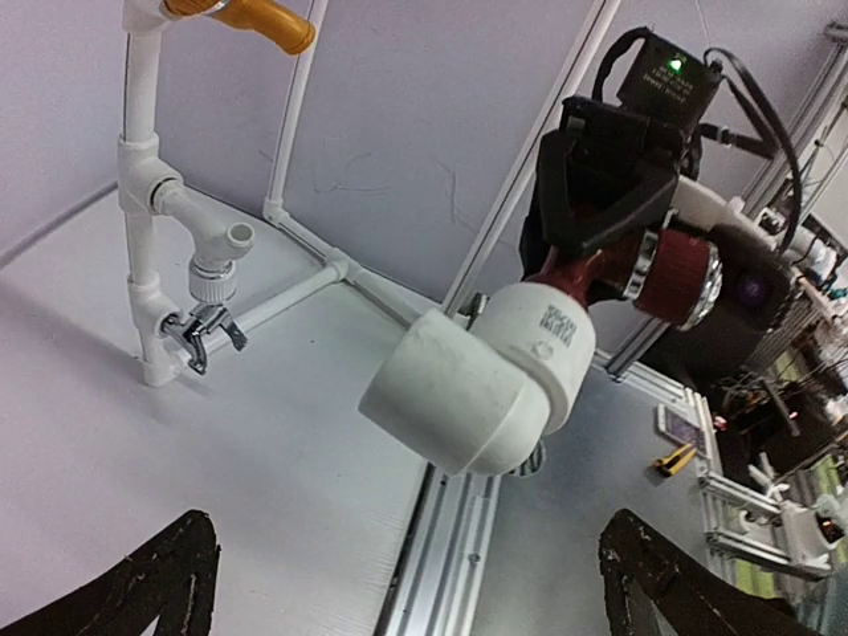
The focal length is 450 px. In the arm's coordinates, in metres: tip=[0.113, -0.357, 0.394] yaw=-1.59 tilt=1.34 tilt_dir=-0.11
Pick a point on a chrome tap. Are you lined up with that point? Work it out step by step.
Chrome tap: at (195, 331)
Spot straight below the gripper: below the picture
Error right in the picture ≈ -0.136 m
Error up in the picture ≈ 0.247 m
Picture right, in the arm's axes = (cos(yaw), sin(yaw)) = (cos(-1.59), sin(-1.59)) = (-0.019, -1.000)
Picture up, in the arm's axes = (-sin(yaw), cos(yaw)) = (1.000, -0.019)
Move = error right * picture right + error up * picture up = -0.136 * (-0.019, -1.000) + 0.247 * (1.000, -0.019) = (0.250, 0.131) m
Goal = tip + move = (0.113, -0.357) + (0.250, 0.131) = (0.363, -0.226) m
Length of the move = sqrt(0.250^2 + 0.131^2) = 0.282 m
Lined up (within 0.02 m)? 0.282 >= 0.02, so no
